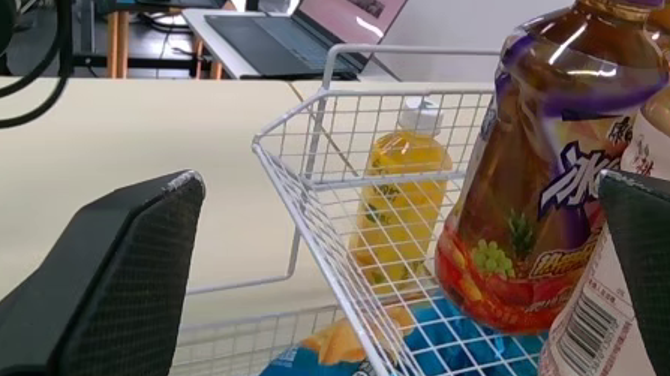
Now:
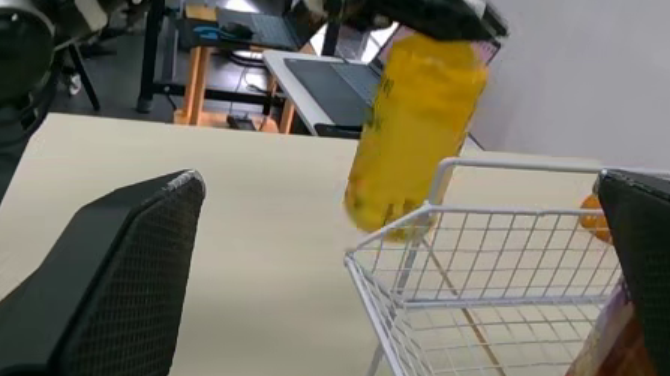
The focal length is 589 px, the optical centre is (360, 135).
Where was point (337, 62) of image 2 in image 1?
[260, 15]
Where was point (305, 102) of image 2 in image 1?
[228, 56]
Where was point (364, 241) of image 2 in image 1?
[269, 128]
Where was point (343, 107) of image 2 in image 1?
[268, 57]
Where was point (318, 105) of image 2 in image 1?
[242, 58]
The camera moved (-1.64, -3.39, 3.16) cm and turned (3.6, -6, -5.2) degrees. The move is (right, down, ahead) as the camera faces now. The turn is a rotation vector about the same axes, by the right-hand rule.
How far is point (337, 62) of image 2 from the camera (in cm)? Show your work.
In image 1: (260, 15)
Lens distortion: small
With the camera's turn undone = (260, 15) rotated by (-3.6, 6, 5.2) degrees = (333, 49)
Parallax in y = 49 − 62 = -13 px
Pixels from centre = 49 − 135 = -86 px
Depth = (focal length × move down − pixels from centre × move ahead) ÷ parallax = (589 × (-3.39) − (-86) × 3.16) ÷ (-13) = (-1996.71 − (-271.76)) ÷ (-13) = -1724.95 ÷ (-13) = 132.7 cm
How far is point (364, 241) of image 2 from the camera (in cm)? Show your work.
In image 1: (269, 128)
Lens distortion: small
With the camera's turn undone = (269, 128) rotated by (-3.6, 6, 5.2) degrees = (331, 160)
Parallax in y = 160 − 241 = -81 px
Pixels from centre = 160 − 135 = 25 px
Depth = (focal length × move down − pixels from centre × move ahead) ÷ parallax = (589 × (-3.39) − 25 × 3.16) ÷ (-81) = (-1996.71 − 79) ÷ (-81) = -2075.71 ÷ (-81) = 25.6 cm
